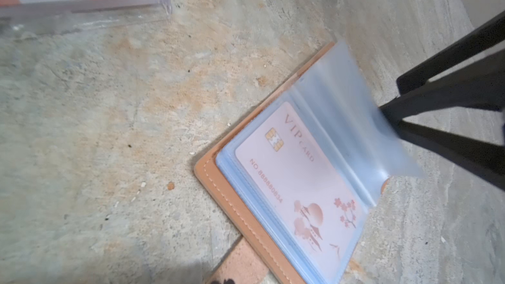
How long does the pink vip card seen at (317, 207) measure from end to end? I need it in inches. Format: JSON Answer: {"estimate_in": 3.5}
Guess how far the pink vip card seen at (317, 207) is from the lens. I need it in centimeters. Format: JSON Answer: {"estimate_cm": 12.7}
